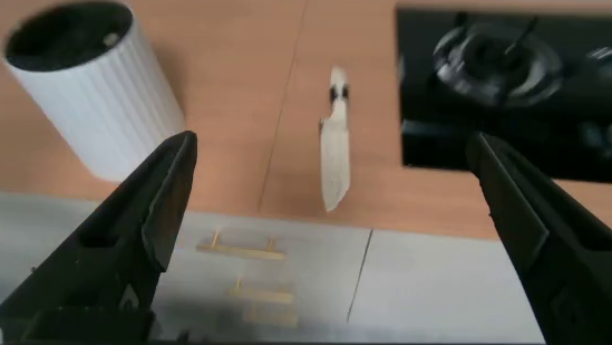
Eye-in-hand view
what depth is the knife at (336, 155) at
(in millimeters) Close to 510 millimeters.
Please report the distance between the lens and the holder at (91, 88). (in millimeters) 383 millimeters.
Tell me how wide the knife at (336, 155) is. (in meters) About 0.042 meters across.
